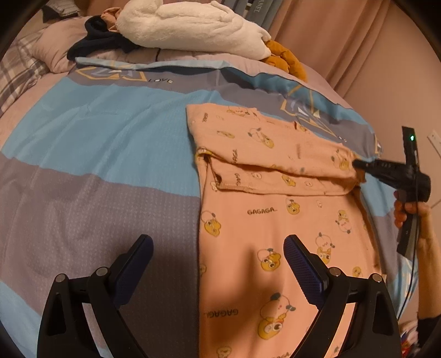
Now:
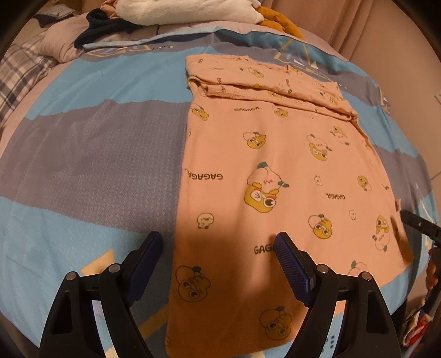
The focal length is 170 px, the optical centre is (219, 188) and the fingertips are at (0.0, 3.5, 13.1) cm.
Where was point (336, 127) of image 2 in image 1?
[341, 211]
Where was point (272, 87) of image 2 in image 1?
[287, 168]
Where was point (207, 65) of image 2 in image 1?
[213, 127]
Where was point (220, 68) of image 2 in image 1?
[230, 135]
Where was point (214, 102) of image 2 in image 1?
[225, 198]
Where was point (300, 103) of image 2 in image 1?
[310, 187]
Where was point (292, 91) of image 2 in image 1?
[304, 169]
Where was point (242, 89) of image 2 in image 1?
[255, 175]
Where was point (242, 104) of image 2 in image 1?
[256, 202]
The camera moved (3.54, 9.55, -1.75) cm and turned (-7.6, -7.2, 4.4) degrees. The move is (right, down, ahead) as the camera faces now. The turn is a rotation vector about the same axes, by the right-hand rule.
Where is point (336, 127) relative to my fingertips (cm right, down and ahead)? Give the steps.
In image 1: (341, 211)
Lens distortion: too large to triangulate
Estimated depth ~ 22.6 cm
Right of the camera ~ 20.0 cm
Down from the camera ~ -10.5 cm
Offset = (right, down, depth) - fingertips = (20.0, -10.5, 22.6) - (0.0, 3.5, 13.1) = (20.0, -14.0, 9.5) cm
Is that point where the fingertips would close? no
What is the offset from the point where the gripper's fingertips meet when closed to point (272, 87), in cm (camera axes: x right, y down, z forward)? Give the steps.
In image 1: (287, 168)
Lens distortion: too large to triangulate
Estimated depth ~ 23.3 cm
Right of the camera ~ 8.6 cm
Down from the camera ~ -16.6 cm
Offset = (right, down, depth) - fingertips = (8.6, -16.6, 23.3) - (0.0, 3.5, 13.1) = (8.6, -20.1, 10.2) cm
Is that point where the fingertips would close? no
